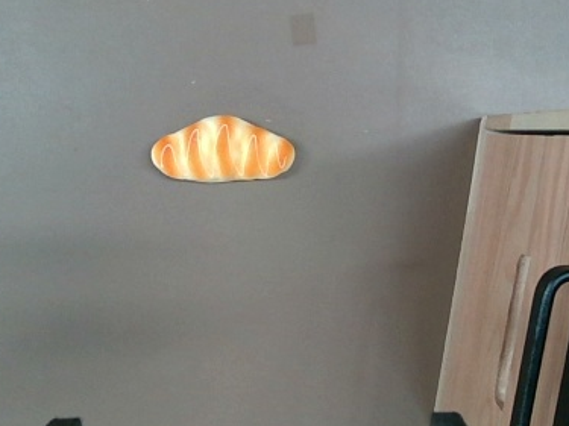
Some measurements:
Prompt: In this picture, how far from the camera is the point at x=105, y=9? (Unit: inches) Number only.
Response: 22.4

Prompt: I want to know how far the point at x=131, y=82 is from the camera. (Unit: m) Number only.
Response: 0.578

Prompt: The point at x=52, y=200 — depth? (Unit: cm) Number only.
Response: 59.6

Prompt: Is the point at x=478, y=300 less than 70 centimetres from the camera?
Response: yep

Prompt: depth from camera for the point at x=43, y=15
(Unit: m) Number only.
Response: 0.570

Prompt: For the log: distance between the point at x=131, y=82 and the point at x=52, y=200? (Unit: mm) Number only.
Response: 144

